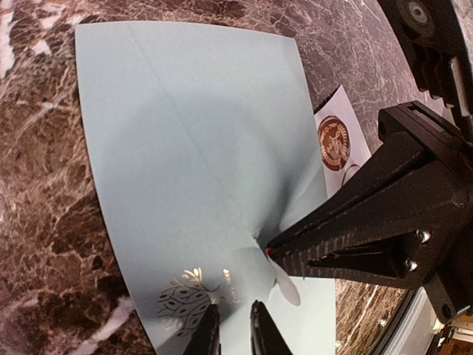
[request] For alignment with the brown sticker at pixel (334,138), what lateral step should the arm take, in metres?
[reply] Right by 0.06 metres
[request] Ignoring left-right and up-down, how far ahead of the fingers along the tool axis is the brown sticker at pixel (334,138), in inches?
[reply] Approximately 3 inches
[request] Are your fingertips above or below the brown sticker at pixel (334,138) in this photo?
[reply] Below
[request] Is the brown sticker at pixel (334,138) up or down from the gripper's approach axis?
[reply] Up
